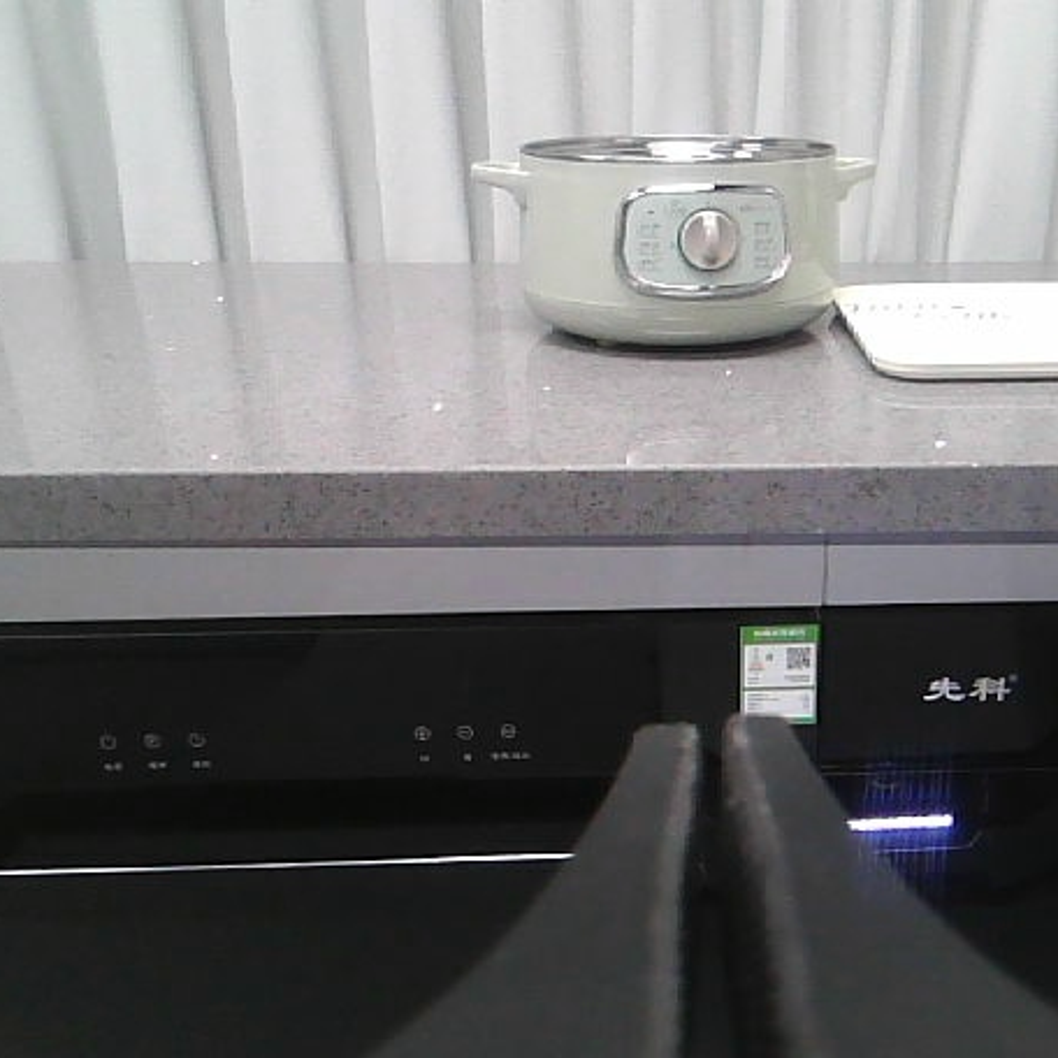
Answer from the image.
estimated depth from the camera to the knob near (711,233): 29.9 inches
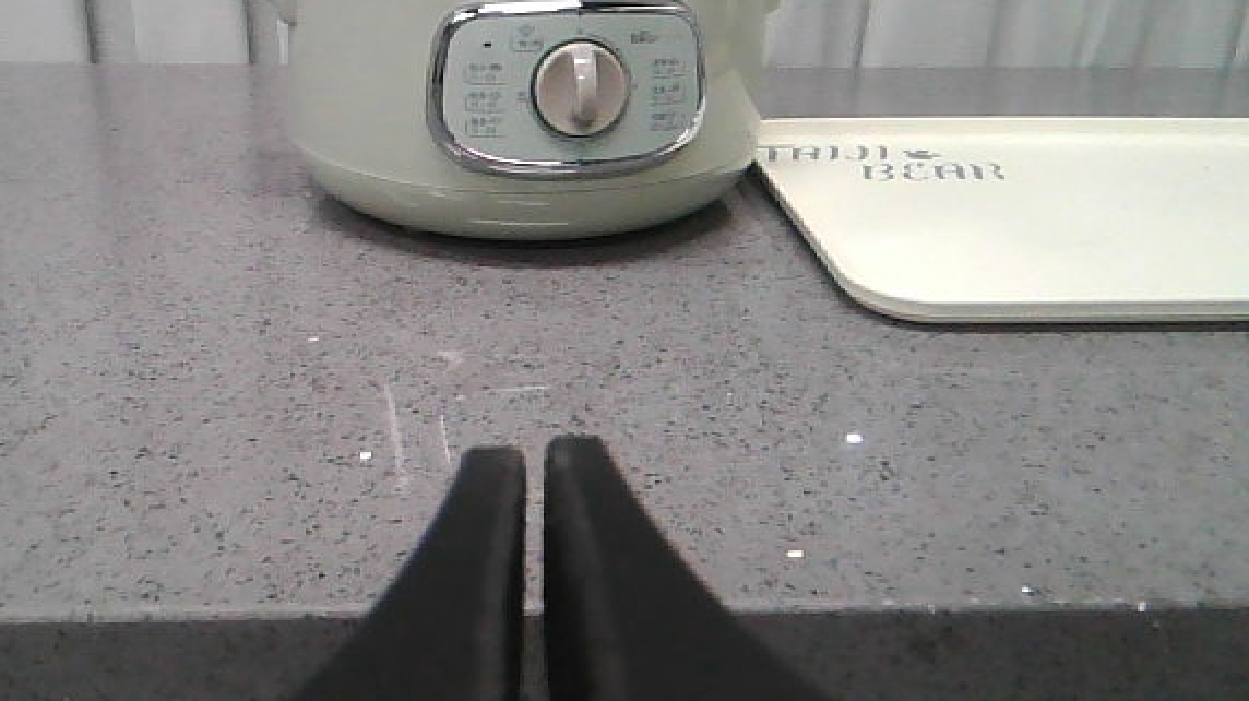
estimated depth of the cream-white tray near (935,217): 21.3 inches
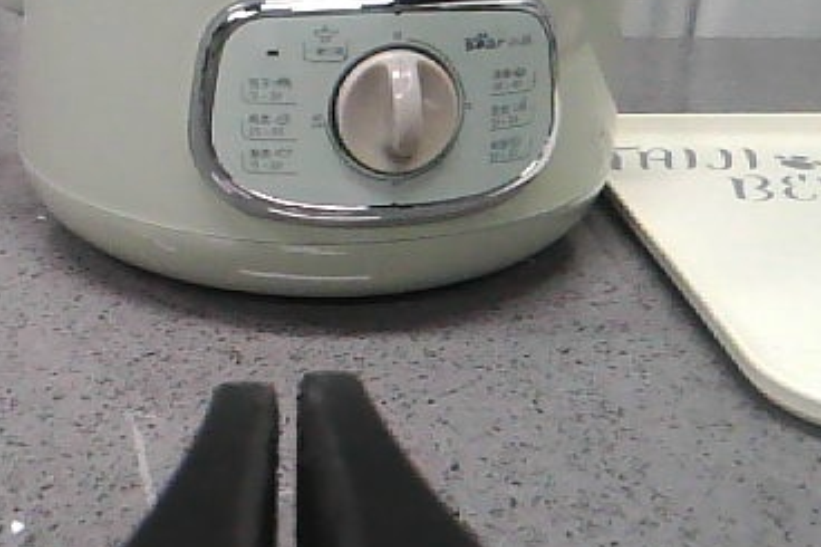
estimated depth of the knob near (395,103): 13.1 inches
